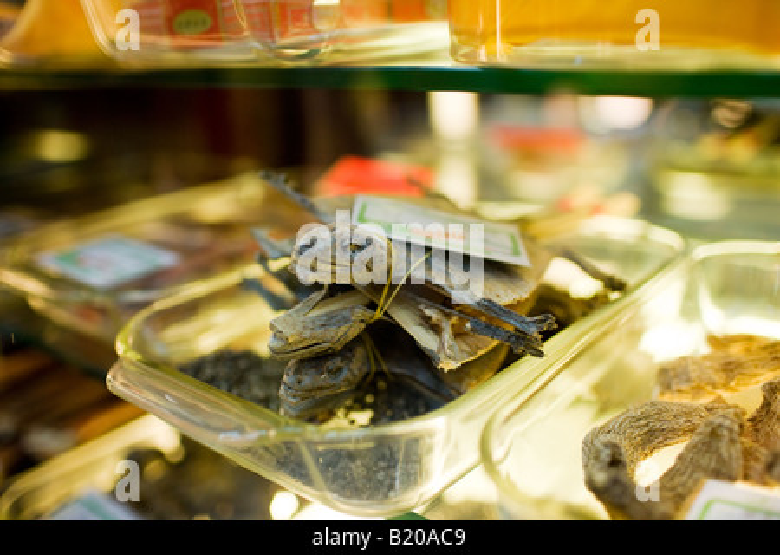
depth at the clear plastic tray at (352,451)	38 cm
pixel (732,451) depth estimate	36 cm
distance camera to the stack of dried lizards	41 cm
the small price tag at (442,229) depth estimate	43 cm
